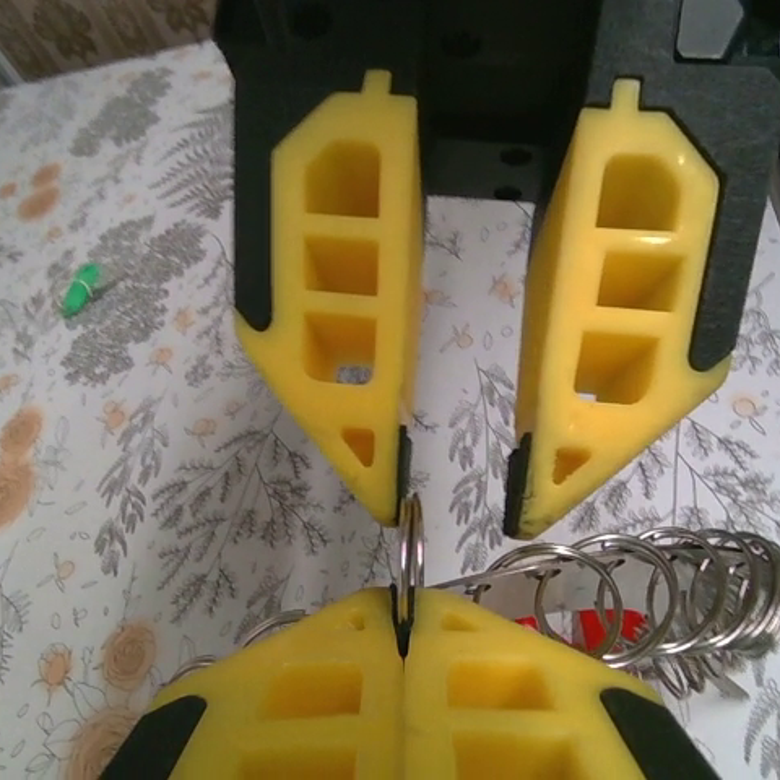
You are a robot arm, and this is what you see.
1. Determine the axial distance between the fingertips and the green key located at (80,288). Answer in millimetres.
Approx. 355 mm.
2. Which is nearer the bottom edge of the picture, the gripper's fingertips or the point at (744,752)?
The point at (744,752) is nearer the bottom of the picture than the gripper's fingertips.
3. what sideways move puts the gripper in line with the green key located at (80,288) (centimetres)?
Looks like 21.9 cm to the left.
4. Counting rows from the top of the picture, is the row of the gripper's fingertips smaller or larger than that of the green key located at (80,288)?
The row number is larger for the gripper's fingertips.
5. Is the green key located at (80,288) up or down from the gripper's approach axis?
It's down.
